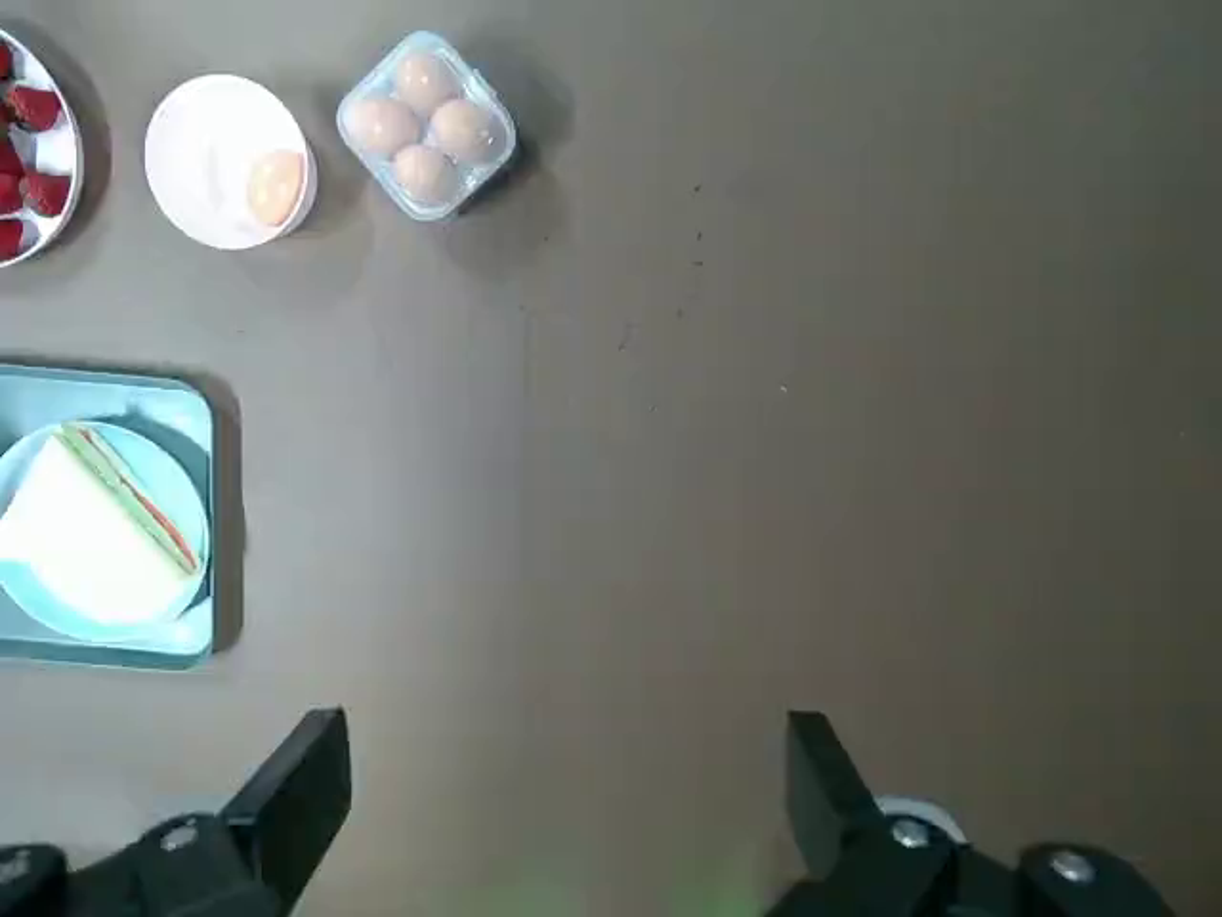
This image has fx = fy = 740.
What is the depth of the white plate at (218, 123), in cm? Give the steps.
True size ≈ 11.7 cm
Opposite edges: (153, 194), (298, 130)
Apparent size = √((298 − 153)² + (194 − 130)²) = 158 px
Depth = focal length × true size ÷ apparent size = 740 × 11.7 ÷ 158 = 54.8 cm
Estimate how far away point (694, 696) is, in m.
0.635
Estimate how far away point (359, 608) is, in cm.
62.8
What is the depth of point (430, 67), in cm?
50.2
